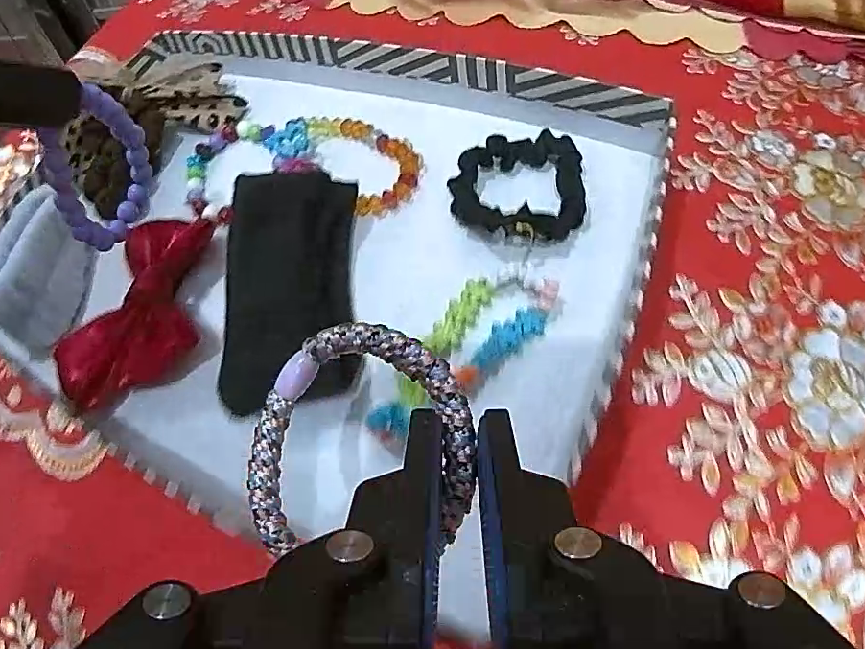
I'm about to grab the black scrunchie at (501, 154). How wide is it? A rough figure will do. Use a full sentence.
Answer: A grasp on the black scrunchie at (501, 154) requires a jaw opening of about 58 mm.
which of the black scrunchie at (501, 154) and the red flowered cloth at (848, 405) does the camera see from farther away
Use a full sentence.
Answer: Between the black scrunchie at (501, 154) and the red flowered cloth at (848, 405), the more distant from the lens is the black scrunchie.
